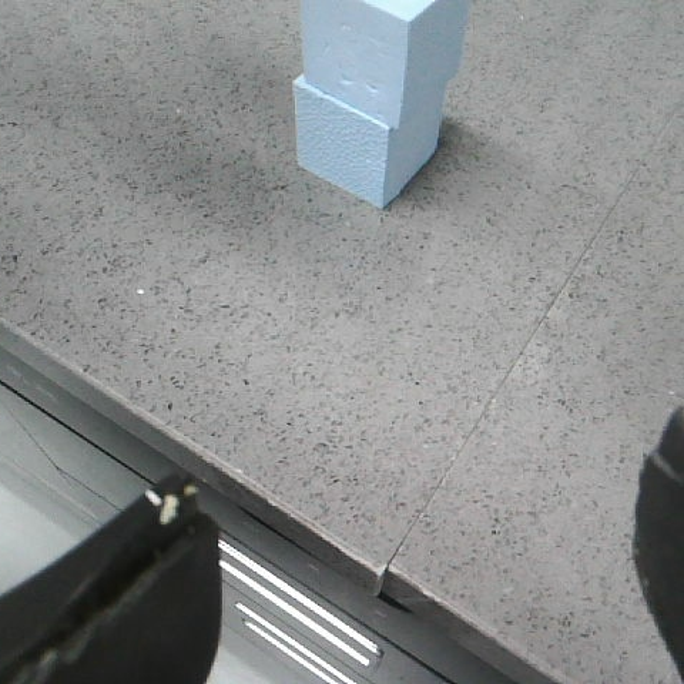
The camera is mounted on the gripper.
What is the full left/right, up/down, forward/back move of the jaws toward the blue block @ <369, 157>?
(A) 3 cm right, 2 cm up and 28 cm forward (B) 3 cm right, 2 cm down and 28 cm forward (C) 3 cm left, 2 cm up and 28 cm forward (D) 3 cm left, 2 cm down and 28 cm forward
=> C
